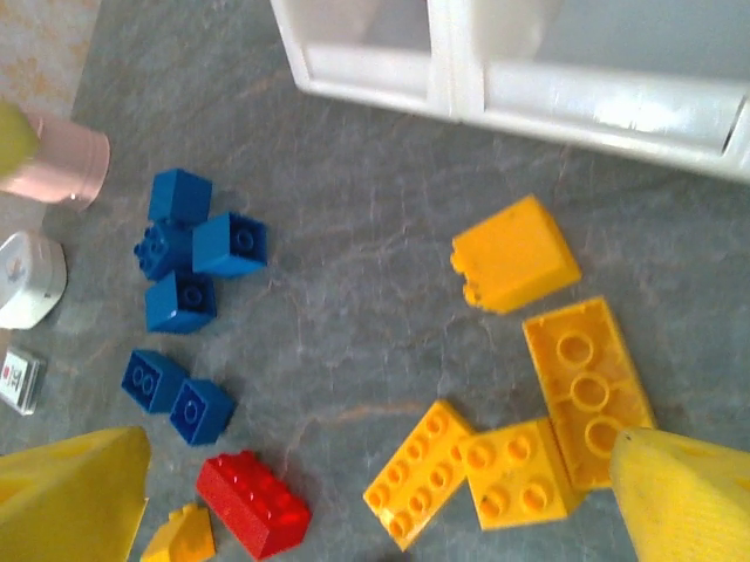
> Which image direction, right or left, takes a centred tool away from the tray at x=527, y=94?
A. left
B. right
A. left
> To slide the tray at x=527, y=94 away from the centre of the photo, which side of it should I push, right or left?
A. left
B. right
A. left
